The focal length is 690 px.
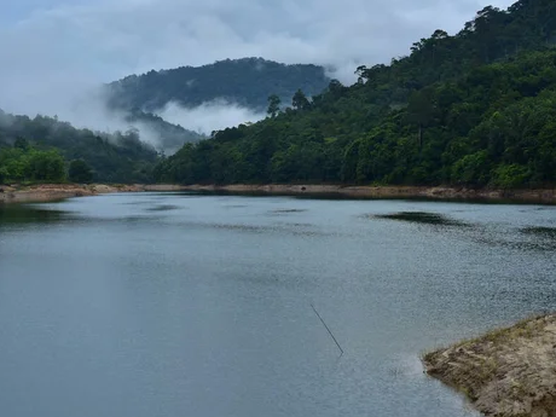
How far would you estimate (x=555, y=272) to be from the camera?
32.8 m

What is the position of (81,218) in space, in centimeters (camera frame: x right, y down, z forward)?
(-2144, 105, 7516)

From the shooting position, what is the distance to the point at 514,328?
1921cm

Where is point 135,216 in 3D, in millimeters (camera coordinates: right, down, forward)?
(-15861, 944, 76920)

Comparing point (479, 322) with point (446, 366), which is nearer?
point (446, 366)

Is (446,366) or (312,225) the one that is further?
(312,225)

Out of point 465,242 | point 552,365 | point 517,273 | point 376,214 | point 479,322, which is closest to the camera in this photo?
point 552,365

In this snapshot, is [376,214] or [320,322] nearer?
[320,322]

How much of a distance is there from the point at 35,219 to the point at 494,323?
5850cm

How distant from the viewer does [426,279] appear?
32.0 metres

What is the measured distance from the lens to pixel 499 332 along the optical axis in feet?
62.5

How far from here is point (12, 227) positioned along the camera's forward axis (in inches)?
2408

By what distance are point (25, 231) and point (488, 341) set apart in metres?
47.8

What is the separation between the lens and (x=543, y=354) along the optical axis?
53.7 ft

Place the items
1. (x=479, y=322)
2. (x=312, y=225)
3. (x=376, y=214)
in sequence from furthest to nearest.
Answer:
(x=376, y=214) → (x=312, y=225) → (x=479, y=322)

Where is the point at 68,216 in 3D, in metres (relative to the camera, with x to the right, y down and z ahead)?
(-23.36, 0.94, 76.72)

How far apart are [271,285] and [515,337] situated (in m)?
15.0

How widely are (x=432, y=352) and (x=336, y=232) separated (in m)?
34.1

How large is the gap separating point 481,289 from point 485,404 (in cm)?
1423

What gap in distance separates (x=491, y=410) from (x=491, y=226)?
134 feet

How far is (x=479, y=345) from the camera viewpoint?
60.6 ft

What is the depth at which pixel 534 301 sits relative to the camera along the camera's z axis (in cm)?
2648

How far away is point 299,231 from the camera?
181 feet
